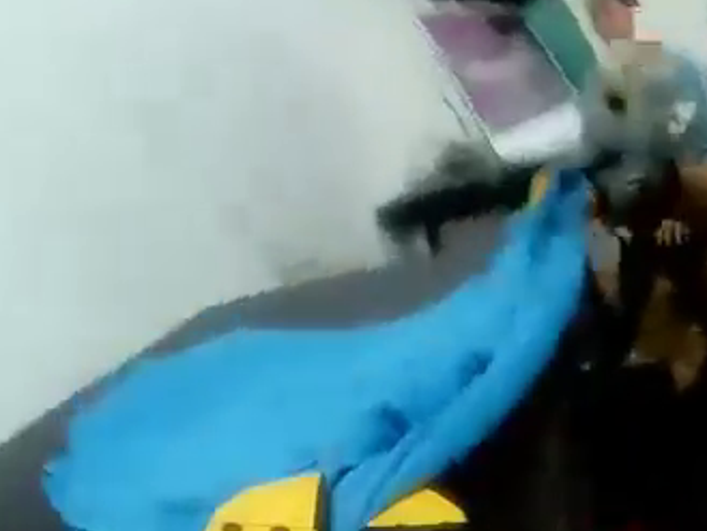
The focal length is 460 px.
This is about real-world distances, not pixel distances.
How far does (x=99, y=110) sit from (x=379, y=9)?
4.654ft

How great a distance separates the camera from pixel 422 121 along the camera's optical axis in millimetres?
1856

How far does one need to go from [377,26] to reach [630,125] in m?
1.64

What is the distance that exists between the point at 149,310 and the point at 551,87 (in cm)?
84.5

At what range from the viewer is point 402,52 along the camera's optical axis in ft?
6.04

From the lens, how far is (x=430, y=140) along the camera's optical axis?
1.88 m

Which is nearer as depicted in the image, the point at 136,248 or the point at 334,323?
the point at 334,323

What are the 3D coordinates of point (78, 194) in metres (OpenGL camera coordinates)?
(-0.487, 0.129, -0.698)

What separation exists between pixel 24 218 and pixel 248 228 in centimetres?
51.5

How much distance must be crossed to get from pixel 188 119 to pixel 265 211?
292 millimetres

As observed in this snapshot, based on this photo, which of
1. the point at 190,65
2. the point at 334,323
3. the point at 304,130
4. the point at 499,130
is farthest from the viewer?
the point at 304,130

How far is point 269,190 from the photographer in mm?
1100

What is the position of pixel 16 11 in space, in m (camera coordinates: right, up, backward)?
(-0.632, 0.491, -0.587)

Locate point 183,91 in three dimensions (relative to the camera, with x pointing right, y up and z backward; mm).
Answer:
(-374, 391, -914)

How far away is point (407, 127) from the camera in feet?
5.69

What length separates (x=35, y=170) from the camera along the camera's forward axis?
0.63 m

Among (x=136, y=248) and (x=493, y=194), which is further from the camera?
(x=493, y=194)

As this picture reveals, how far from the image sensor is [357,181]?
1.41 meters

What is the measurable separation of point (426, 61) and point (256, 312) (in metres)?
1.80

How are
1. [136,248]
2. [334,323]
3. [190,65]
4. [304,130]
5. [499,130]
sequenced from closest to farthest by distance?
1. [334,323]
2. [499,130]
3. [136,248]
4. [190,65]
5. [304,130]

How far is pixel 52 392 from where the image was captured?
609 millimetres

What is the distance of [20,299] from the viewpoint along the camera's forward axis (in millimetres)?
589

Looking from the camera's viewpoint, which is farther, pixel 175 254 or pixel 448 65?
pixel 175 254
